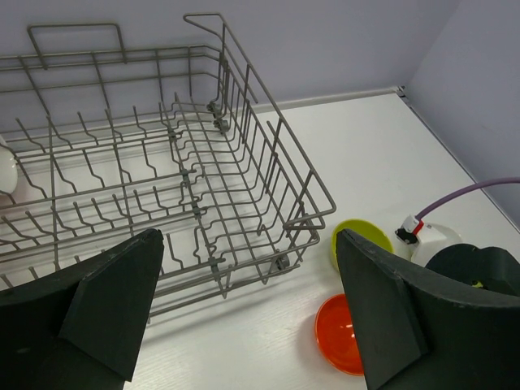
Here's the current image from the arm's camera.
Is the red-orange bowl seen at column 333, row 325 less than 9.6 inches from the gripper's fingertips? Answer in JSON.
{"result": false}
